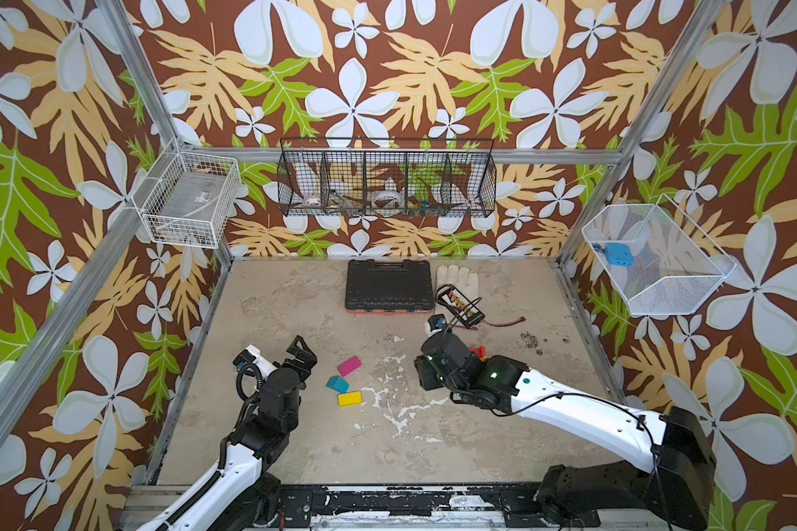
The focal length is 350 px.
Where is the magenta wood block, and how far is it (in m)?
(353, 364), 0.970 m
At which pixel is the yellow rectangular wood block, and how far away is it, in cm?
(344, 399), 90.7 cm
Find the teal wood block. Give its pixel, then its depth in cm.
(337, 383), 91.4 cm
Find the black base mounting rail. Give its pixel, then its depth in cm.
(293, 507), 75.5 cm
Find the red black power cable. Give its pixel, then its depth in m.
(522, 318), 1.070 m
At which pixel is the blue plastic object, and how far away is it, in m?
(621, 255), 0.873 m
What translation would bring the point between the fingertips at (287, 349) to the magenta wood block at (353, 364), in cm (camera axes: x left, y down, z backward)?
-14.6, 6.4, -14.3
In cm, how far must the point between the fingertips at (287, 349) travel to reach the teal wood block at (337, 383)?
17.3
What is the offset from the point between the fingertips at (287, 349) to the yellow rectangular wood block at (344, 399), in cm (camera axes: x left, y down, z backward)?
-12.7, 14.2, -8.1
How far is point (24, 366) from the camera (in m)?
0.52
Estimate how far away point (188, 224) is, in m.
0.78
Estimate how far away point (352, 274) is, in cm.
113.3
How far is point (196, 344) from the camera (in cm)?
106.8
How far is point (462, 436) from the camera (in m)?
0.86
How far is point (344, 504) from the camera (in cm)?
76.4
